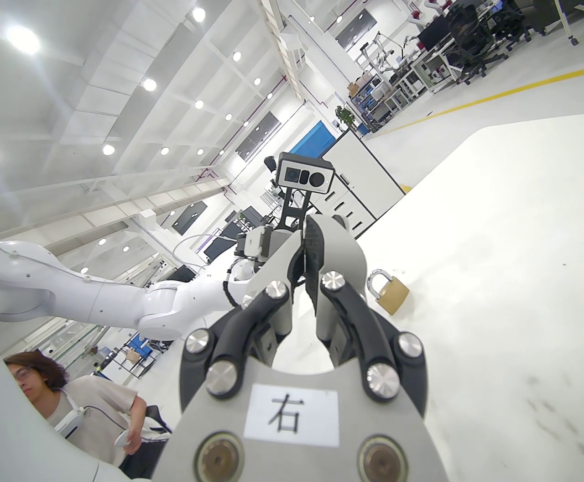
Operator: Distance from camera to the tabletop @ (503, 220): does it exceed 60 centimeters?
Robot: Nope.
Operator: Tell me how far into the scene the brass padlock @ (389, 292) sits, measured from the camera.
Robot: 29.8 centimeters.
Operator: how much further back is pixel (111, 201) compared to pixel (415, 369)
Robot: 398.5 centimeters.
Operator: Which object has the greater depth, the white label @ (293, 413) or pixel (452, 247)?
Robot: Pixel (452, 247).
